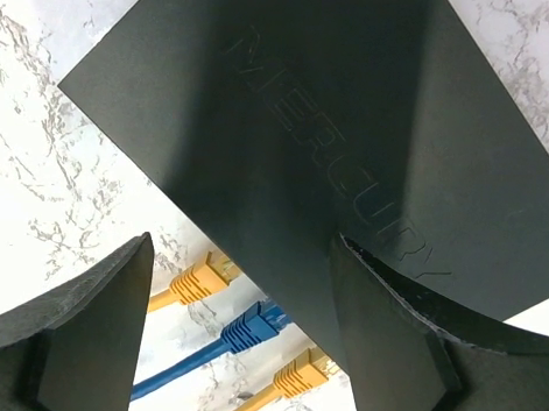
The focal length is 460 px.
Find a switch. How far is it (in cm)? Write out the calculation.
Pixel: (340, 103)
Edges: (240, 265), (471, 37)
Size in pixels = √((471 − 240)² + (265 − 37)²) = 325 px
Physical size ≈ 9.8 cm
Distance = focal length × physical size / size in pixels = 460 × 9.8 / 325 = 13.9 cm
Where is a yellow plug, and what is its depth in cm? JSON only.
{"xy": [195, 280], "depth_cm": 17.2}
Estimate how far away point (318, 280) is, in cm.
15.8
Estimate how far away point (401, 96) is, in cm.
13.0
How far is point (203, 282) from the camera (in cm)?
17.1
